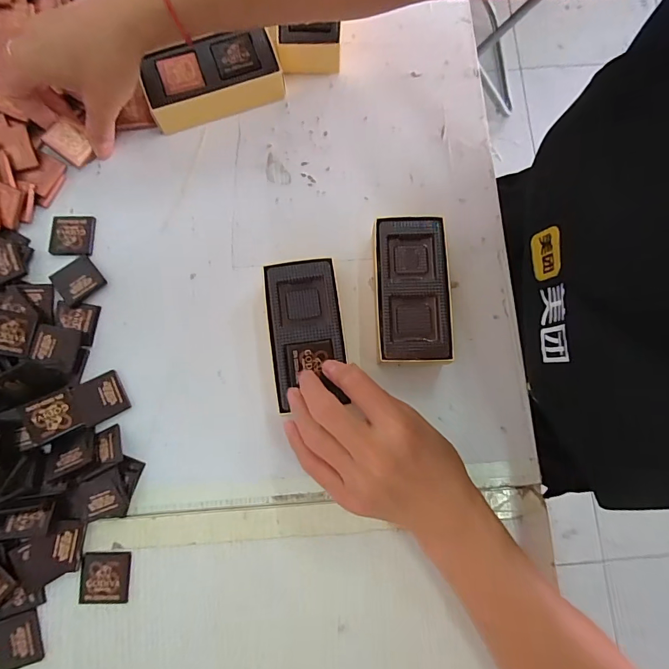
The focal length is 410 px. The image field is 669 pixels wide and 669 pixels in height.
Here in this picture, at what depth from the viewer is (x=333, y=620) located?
0.298 metres

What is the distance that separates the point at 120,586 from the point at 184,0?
1.339 ft

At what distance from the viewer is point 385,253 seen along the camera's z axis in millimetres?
316

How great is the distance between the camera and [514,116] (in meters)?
1.177

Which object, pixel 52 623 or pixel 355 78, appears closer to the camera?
pixel 52 623

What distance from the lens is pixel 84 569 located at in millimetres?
296

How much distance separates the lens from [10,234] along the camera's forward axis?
0.340m

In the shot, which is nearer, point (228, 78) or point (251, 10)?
point (251, 10)

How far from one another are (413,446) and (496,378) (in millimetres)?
122

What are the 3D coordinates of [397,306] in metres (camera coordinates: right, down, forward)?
(0.048, -0.022, 0.309)

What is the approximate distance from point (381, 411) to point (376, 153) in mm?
236

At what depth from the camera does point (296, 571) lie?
0.302 m

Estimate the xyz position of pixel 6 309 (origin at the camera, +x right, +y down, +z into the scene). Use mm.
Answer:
(-256, -19, 317)

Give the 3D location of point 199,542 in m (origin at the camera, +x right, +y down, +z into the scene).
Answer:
(-0.100, 0.155, 0.302)

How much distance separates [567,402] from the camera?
0.257 meters

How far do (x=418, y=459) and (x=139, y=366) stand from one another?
8.97 inches

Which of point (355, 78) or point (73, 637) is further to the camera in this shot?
point (355, 78)

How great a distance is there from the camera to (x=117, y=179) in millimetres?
355

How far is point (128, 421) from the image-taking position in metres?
0.317

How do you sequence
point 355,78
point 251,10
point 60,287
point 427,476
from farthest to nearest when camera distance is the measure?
1. point 355,78
2. point 60,287
3. point 251,10
4. point 427,476

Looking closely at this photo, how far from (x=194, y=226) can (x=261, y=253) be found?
6.3 centimetres

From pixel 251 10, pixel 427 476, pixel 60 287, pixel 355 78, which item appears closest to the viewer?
pixel 427 476

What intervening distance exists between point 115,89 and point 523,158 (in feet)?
4.035
